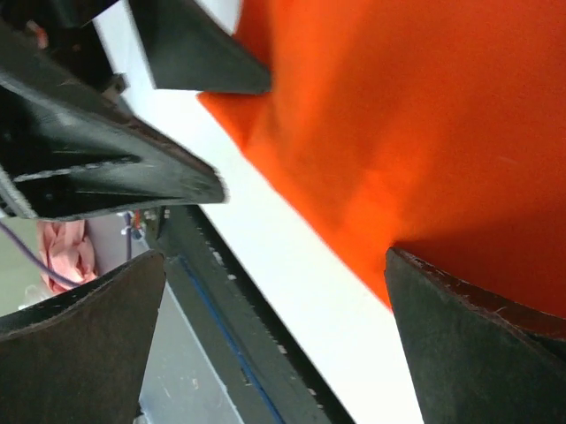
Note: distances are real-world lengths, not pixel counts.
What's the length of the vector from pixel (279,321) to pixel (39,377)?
22.7 cm
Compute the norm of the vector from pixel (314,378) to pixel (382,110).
18.7 cm
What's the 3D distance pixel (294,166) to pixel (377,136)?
5.8 cm
